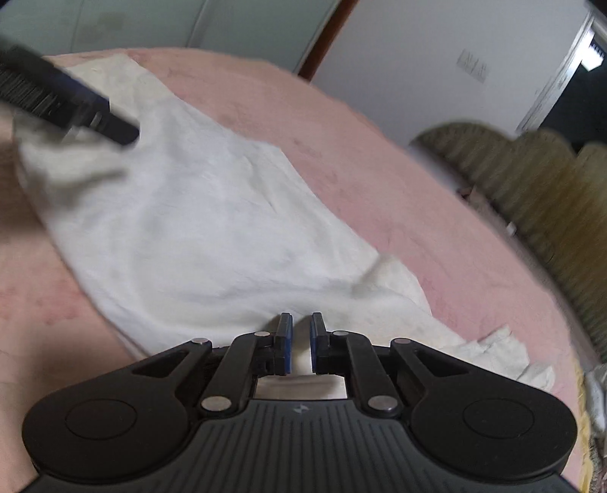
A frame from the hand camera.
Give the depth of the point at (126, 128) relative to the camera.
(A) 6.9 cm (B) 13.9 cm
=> (B) 13.9 cm
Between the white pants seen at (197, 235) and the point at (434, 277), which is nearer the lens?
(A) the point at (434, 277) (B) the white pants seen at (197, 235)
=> (B) the white pants seen at (197, 235)
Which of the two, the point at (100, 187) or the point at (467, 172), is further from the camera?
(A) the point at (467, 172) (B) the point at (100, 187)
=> (A) the point at (467, 172)
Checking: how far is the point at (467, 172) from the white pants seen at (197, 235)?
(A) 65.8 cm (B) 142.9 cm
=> (B) 142.9 cm
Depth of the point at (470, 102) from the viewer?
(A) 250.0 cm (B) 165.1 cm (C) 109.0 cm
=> (C) 109.0 cm
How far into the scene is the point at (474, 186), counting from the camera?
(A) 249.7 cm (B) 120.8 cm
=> (B) 120.8 cm
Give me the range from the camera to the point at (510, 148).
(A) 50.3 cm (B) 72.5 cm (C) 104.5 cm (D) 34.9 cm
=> (C) 104.5 cm
